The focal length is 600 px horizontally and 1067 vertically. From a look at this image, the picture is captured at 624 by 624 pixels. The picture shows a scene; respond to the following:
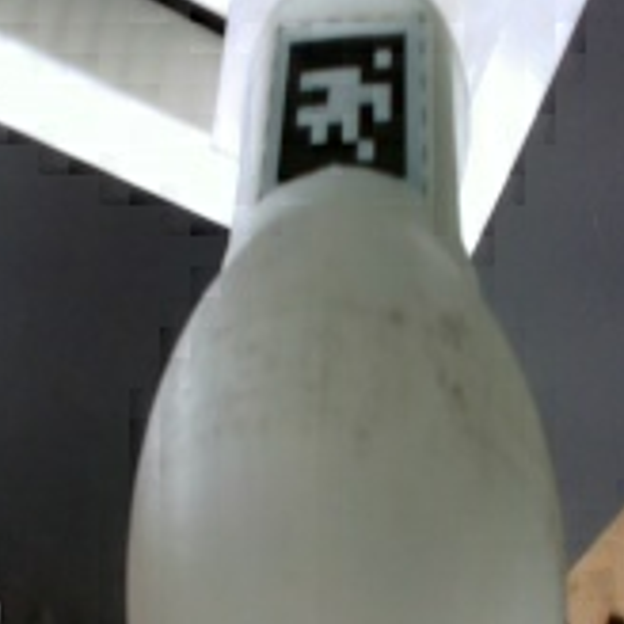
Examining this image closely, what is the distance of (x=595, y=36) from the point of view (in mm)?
204

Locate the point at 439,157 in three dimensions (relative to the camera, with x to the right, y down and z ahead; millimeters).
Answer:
(17, -12, 83)

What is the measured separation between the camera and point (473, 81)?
0.137 meters

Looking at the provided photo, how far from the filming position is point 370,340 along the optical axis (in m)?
0.069

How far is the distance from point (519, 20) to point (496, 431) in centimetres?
11.4

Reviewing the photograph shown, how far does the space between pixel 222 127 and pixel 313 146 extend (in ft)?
0.211

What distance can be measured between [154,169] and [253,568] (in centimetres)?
14.3

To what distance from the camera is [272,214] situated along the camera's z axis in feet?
0.286

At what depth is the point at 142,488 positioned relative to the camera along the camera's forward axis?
0.078 m

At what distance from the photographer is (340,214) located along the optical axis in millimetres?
81

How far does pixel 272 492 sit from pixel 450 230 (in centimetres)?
3.4

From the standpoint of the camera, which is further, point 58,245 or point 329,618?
point 58,245

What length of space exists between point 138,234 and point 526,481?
0.202 meters

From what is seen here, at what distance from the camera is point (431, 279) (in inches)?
3.01

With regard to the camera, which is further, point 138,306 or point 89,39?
point 138,306

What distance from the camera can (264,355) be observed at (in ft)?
0.228

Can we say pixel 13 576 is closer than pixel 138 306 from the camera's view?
No

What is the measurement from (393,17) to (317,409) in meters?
0.057

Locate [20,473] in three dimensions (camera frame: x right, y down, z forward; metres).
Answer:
(-0.163, 0.051, 0.330)

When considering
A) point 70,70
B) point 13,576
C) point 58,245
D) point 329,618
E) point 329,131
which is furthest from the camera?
point 13,576

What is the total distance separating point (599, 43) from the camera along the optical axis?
0.205 meters

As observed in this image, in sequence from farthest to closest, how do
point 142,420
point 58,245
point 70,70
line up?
point 142,420 > point 58,245 > point 70,70

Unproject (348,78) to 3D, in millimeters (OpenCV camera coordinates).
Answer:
(6, -21, 97)
